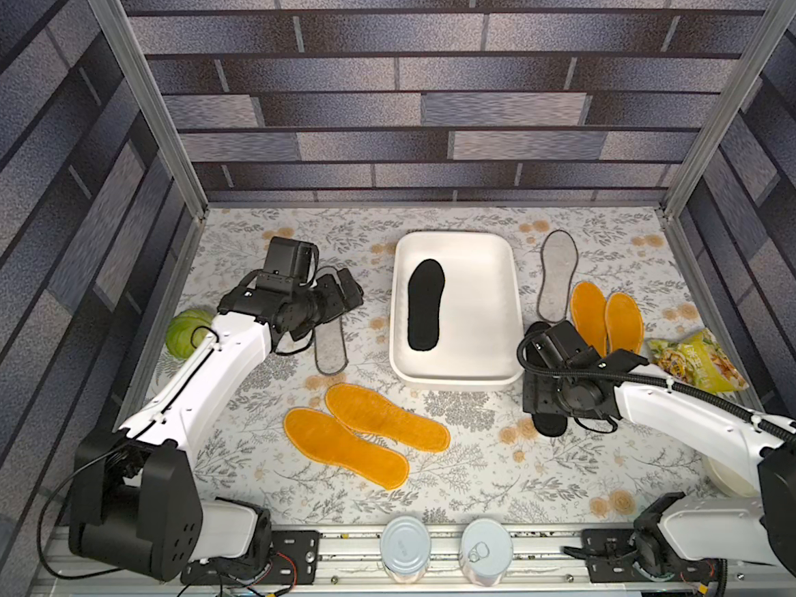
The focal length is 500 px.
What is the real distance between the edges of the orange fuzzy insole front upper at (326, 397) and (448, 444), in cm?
23.8
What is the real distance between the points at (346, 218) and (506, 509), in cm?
72.0
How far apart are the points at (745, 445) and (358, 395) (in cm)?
61.8
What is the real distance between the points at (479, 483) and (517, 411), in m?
0.145
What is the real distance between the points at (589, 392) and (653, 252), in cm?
64.1
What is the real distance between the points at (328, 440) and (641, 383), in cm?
53.2
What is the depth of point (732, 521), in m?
0.538
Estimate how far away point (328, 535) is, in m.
0.792
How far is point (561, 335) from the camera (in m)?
0.708
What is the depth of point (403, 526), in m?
0.734
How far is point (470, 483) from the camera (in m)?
0.829
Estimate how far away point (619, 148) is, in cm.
115.8
